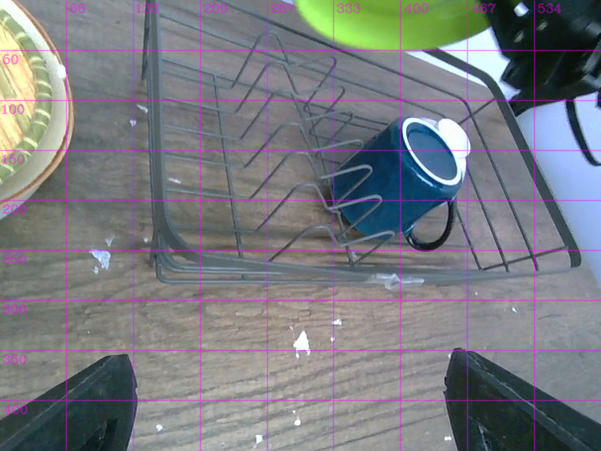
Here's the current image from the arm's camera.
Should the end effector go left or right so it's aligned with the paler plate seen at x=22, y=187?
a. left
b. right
a

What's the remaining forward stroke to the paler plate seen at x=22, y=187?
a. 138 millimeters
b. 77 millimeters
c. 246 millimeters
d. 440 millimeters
a

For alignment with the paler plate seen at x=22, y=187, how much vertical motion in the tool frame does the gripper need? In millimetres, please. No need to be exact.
up 4 millimeters

